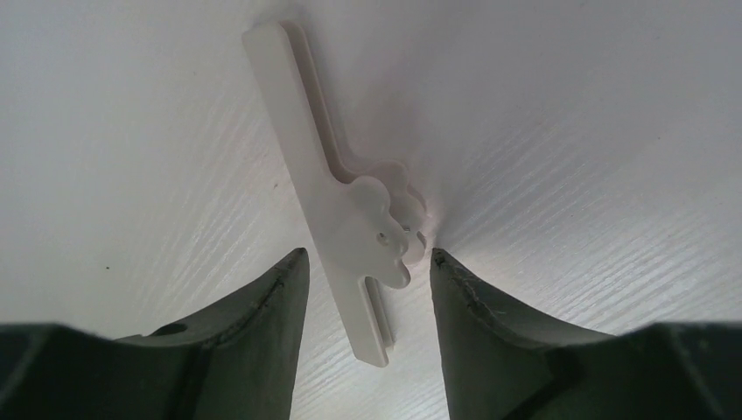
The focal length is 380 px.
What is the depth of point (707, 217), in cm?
12.3
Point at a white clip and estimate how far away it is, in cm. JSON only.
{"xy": [364, 213], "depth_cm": 13.3}
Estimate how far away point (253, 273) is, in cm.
17.9
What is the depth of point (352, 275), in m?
0.152
